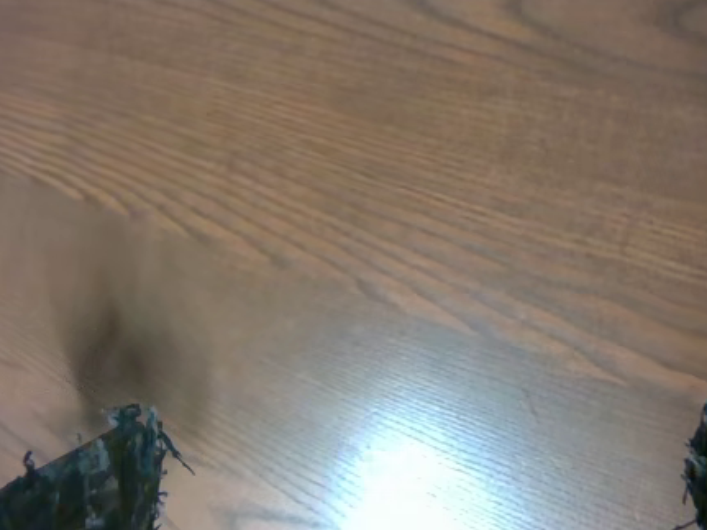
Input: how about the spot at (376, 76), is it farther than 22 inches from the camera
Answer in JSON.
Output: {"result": false}
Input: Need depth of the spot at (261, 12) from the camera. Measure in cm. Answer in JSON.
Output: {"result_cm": 47.1}
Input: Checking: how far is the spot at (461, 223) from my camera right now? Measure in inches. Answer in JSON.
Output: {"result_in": 15.3}
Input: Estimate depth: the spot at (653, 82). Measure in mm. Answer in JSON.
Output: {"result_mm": 338}
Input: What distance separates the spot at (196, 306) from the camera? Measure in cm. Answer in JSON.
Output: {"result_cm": 48.6}
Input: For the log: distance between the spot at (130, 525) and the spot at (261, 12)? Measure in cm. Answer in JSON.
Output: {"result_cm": 46.2}
